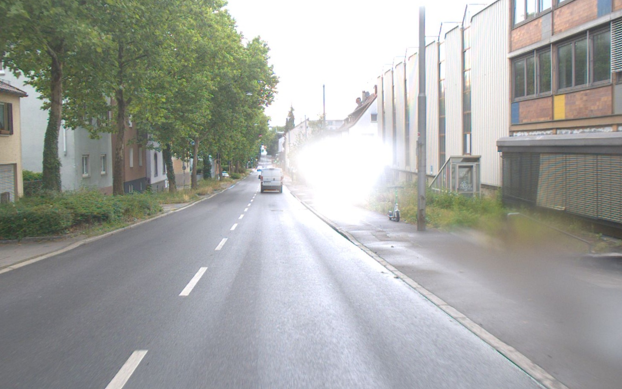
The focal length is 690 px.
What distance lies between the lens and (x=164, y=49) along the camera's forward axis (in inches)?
1102

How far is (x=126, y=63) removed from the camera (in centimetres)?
2719

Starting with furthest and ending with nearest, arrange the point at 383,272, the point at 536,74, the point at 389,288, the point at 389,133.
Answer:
the point at 389,133 > the point at 536,74 > the point at 383,272 > the point at 389,288

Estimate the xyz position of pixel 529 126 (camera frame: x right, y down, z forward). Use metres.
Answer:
(9.87, -2.92, 31.14)

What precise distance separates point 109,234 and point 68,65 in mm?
6917

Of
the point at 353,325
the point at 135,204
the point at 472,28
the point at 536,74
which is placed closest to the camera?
the point at 353,325

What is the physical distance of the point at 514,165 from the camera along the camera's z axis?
31900 millimetres

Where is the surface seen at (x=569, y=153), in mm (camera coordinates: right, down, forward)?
(9697, -1454, 25956)

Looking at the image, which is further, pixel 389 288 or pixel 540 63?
pixel 540 63

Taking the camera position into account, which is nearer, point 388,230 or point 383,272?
point 383,272

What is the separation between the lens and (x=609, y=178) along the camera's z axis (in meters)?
23.0

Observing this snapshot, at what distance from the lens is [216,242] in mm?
16867

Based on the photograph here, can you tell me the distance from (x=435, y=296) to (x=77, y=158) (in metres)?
34.9

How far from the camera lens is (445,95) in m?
45.3

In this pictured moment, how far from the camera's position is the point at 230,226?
22.5 metres

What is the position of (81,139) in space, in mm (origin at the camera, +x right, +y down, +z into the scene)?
(-13979, -3197, 41327)

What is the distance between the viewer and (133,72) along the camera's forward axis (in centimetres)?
3172

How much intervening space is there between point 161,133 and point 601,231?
82.7 feet

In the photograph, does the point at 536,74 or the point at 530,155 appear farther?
the point at 536,74

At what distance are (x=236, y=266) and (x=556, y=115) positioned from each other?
65.6 feet

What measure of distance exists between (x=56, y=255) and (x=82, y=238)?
9.84ft

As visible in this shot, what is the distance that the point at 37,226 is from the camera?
16.5 metres

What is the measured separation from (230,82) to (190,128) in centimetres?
791
